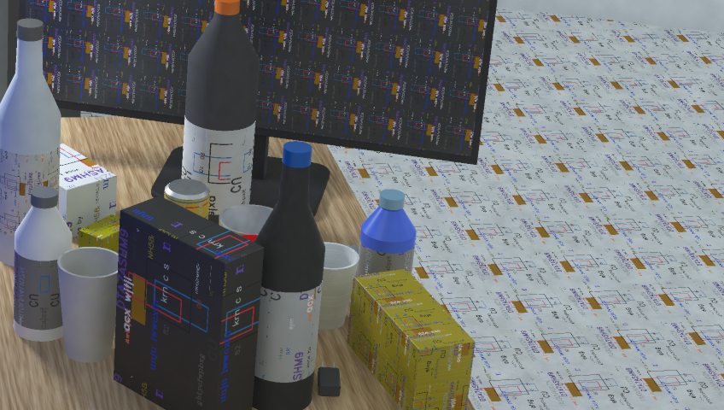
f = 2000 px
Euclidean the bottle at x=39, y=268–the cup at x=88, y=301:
0.08 metres
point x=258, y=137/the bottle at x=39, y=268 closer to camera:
the bottle at x=39, y=268
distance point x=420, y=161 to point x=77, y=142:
2.12 metres
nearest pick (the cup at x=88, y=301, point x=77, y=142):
the cup at x=88, y=301
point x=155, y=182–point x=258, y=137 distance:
0.15 metres
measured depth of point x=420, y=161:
4.80 metres
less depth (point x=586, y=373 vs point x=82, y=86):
point x=82, y=86
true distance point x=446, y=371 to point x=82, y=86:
0.74 metres
